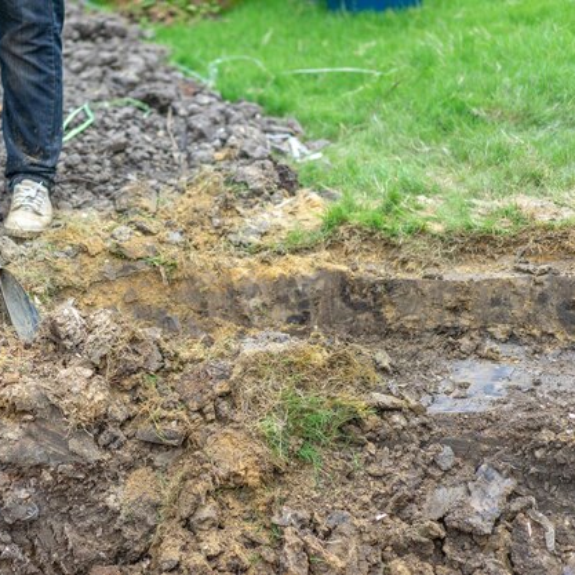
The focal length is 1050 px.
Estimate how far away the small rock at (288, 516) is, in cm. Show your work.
Edges: (273, 514), (310, 520)
Real size ≈ 11.6 cm
Size in the image = √((310 − 273)² + (520 − 514)²) = 37 px
Depth = focal length × real size / size in the image = 1050 × 11.6 / 37 = 329.2 cm
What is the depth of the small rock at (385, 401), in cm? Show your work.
Edges: (367, 398), (408, 408)
Real size ≈ 13.7 cm
Size in the image = √((408 − 367)² + (408 − 398)²) = 42 px
Depth = focal length × real size / size in the image = 1050 × 13.7 / 42 = 342.5 cm
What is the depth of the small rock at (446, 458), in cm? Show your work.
Edges: (453, 450), (438, 467)
Real size ≈ 6.9 cm
Size in the image = √((453 − 438)² + (467 − 450)²) = 23 px
Depth = focal length × real size / size in the image = 1050 × 6.9 / 23 = 315.0 cm
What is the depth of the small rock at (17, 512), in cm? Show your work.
Edges: (1, 515), (38, 509)
Real size ≈ 11.5 cm
Size in the image = √((38 − 1)² + (515 − 509)²) = 37 px
Depth = focal length × real size / size in the image = 1050 × 11.5 / 37 = 326.4 cm
